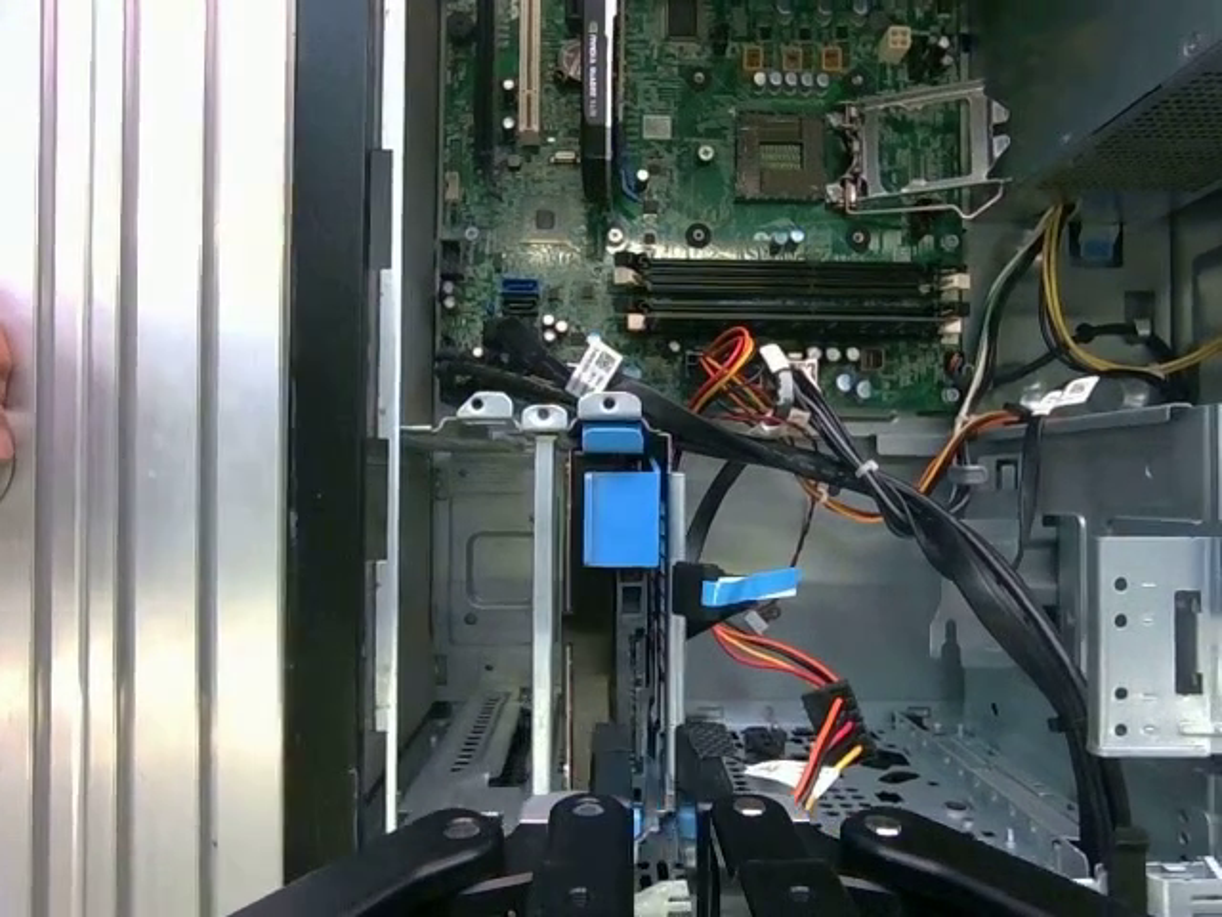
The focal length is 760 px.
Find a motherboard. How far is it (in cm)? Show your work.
Pixel: (659, 163)
Opposite edges: (441, 195), (955, 207)
Size in pixels = √((955 - 441)² + (207 - 195)²) = 514 px
Actual size ≈ 23.2 cm
Distance = focal length · actual size / size in pixels = 760 · 23.2 / 514 = 34.3 cm
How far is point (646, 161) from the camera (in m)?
0.353
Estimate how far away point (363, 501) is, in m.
0.193
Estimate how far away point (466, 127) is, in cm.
35.1
